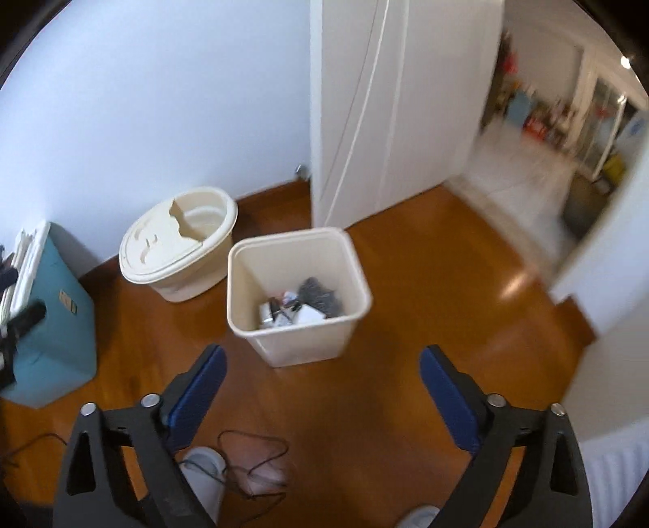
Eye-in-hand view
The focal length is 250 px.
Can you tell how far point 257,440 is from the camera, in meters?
0.510 meters
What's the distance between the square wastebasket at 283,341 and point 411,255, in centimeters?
58.2 centimeters
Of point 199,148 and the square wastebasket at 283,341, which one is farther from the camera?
point 199,148
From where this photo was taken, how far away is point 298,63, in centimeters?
57.4 centimeters
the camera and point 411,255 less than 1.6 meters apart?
yes
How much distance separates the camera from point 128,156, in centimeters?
52.3 centimeters
